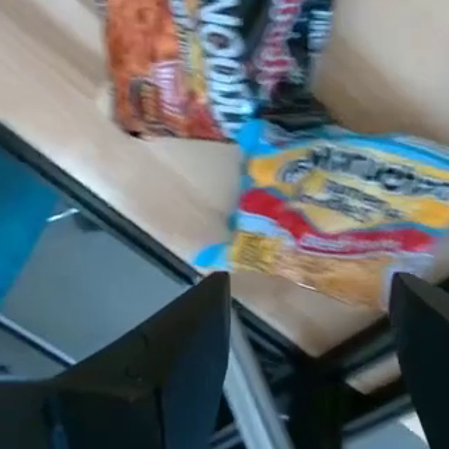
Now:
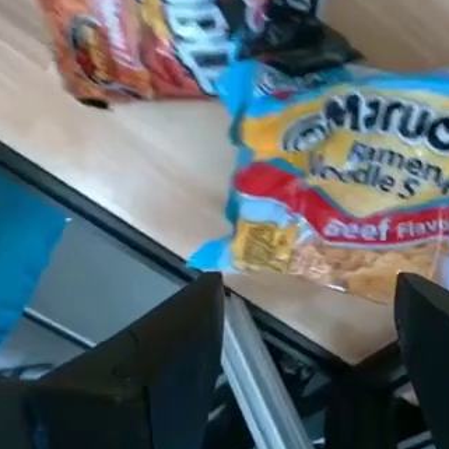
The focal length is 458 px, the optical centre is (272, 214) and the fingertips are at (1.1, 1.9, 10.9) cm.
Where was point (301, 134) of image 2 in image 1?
[289, 171]
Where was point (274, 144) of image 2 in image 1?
[269, 177]
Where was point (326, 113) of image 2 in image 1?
[308, 158]
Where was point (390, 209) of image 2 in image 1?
[351, 229]
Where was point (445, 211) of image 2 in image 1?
[390, 234]
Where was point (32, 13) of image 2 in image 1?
[100, 68]
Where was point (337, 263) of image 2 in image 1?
[308, 267]
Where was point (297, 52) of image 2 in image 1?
[292, 115]
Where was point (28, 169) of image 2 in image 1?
[56, 174]
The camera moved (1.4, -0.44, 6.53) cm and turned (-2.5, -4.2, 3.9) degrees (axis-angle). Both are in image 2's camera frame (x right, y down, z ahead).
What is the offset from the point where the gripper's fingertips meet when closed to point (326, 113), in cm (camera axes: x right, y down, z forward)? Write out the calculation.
Same point in image 1: (308, 158)
Lens distortion: small
Corrected for the turn = (308, 158) rotated by (2.5, 4.2, -3.9) degrees = (338, 134)
Disparity in y = 134 - 113 = 21 px
Pixels from centre = 134 - 214 = -80 px
Depth = (focal length * move down - pixels from centre * move ahead) / disparity = (458 * (-0.44) - (-80) * 6.53) / 21 = (-201.52 - (-522.4)) / 21 = 320.88 / 21 = 15.3 cm
Right of the camera = (x - centre x) * depth / focal length = (326 - 272) * 15.3 / 458 = 1.8 cm
Down from the camera = (y - centre y) * depth / focal length = (113 - 214) * 15.3 / 458 = -3.4 cm
From the fingertips = (right, down, depth) - fingertips = (1.8, -3.4, 15.3) - (1.1, 1.9, 10.9) = (0.7, -5.3, 4.4) cm
Between the fingers? no
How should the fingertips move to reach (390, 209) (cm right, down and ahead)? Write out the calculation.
Same point in image 1: (351, 229)
Lens distortion: small
Corrected for the turn = (351, 229) rotated by (2.5, 4.2, -3.9) degrees = (386, 202)
Disparity in y = 202 - 209 = -7 px, too small to triangulate
Depth by eye: about 17.7 cm
Right of the camera = (x - centre x) * depth / focal length = (390 - 272) * 17.7 / 458 = 4.6 cm
Down from the camera = (y - centre y) * depth / focal length = (209 - 214) * 17.7 / 458 = -0.2 cm
From the fingertips = (right, down, depth) - fingertips = (4.6, -0.2, 17.7) - (1.1, 1.9, 10.9) = (3.5, -2.1, 6.8) cm
Between the fingers? no
